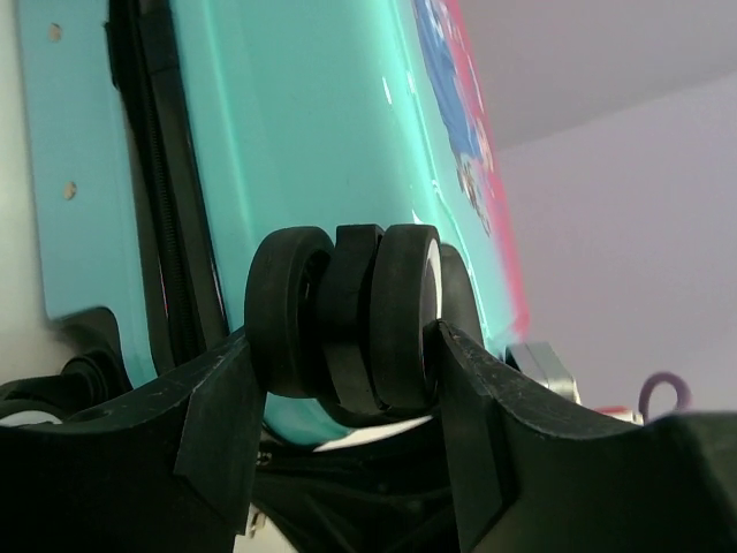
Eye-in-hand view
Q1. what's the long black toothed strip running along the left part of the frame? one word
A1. Zipper

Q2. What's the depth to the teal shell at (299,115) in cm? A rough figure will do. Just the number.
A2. 19

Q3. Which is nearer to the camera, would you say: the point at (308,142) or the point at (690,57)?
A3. point at (308,142)

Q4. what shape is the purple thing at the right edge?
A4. A small open loop

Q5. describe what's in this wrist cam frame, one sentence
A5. Two dark gripper fingers are closed around or right up against a black wheel-like part on a glossy teal case, with a zipper running along the case and a plain pale surface behind.

